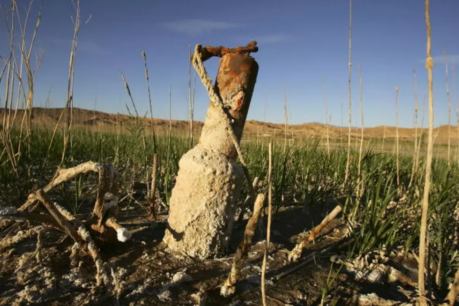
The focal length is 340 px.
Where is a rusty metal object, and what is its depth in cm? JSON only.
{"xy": [214, 162], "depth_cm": 71.1}
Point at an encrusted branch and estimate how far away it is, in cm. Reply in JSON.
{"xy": [62, 178], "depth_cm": 63.5}
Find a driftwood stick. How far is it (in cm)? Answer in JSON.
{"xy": [243, 248], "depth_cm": 58.7}
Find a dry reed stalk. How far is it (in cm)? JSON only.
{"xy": [268, 227], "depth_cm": 51.9}
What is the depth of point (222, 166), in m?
0.710
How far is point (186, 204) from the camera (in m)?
0.718
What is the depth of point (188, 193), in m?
0.717
